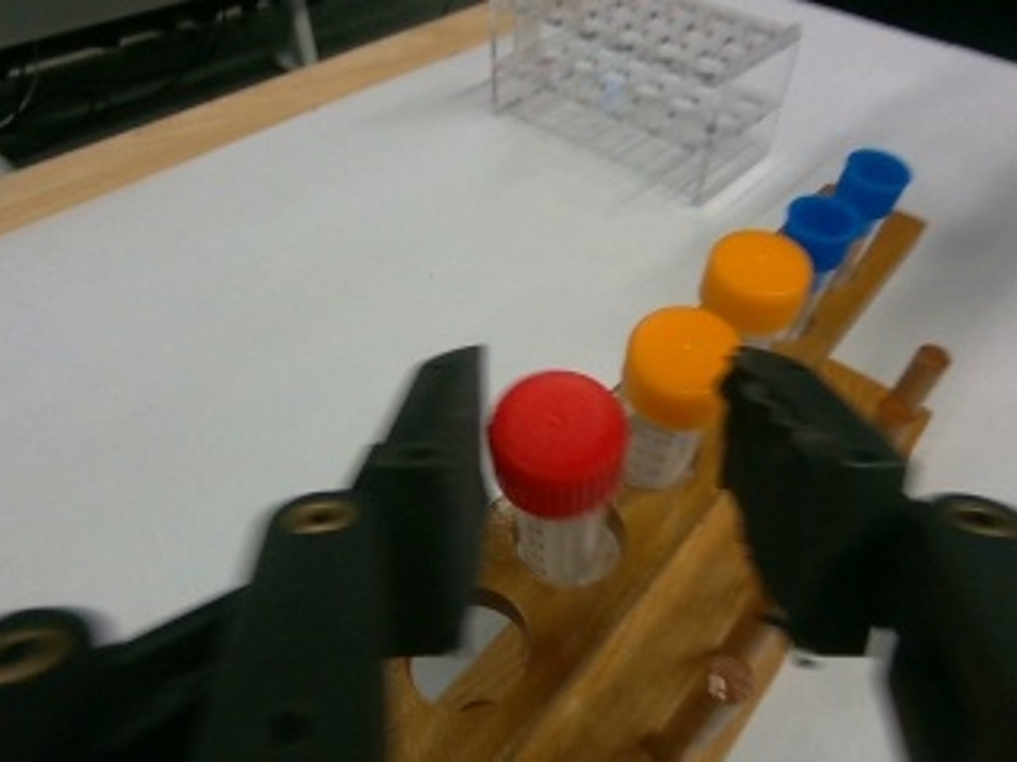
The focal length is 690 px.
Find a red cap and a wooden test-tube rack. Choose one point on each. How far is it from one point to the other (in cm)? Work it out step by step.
Red cap: pixel (560, 420), depth ≈ 8.7 cm
Wooden test-tube rack: pixel (545, 696), depth ≈ 11.9 cm
Gap in the image plane ≈ 5.0 cm
Depth gap = 11.9 - 8.7 = 3.2 cm
Total distance = sqrt(gap in the image plane^2 + depth gap^2) = sqrt(5.0^2 + 3.2^2) = 5.9 cm
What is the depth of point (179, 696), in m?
0.061
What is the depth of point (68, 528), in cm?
23.3
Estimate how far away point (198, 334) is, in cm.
29.7
